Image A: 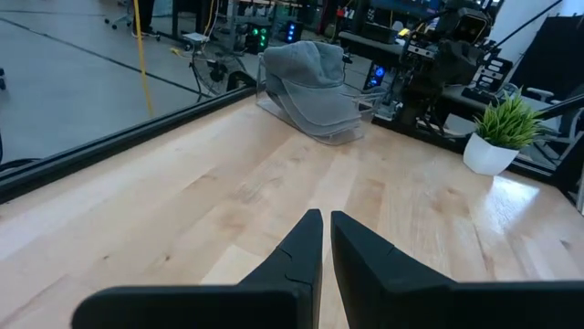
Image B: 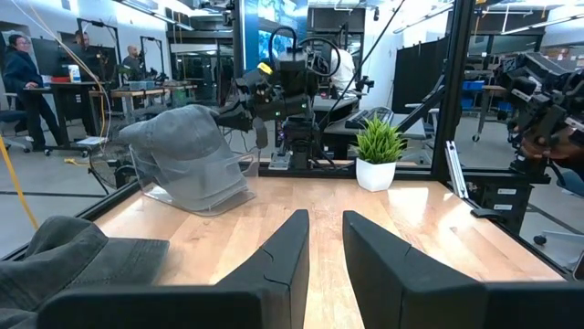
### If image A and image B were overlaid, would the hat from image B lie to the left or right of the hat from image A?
left

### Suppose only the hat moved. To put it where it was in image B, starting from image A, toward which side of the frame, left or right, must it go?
left

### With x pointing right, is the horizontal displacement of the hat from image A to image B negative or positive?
negative

